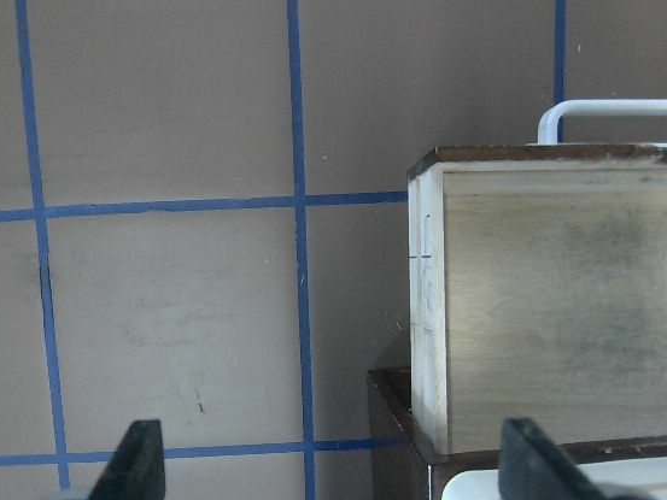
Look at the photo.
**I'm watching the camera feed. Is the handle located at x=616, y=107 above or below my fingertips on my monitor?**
Above.

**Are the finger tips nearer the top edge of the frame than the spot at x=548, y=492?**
Yes.

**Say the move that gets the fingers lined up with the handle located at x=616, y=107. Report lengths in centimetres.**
19.8 centimeters to the right, then 11.1 centimeters up.

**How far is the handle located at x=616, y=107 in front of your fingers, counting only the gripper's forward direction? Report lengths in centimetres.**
24.3 centimeters.

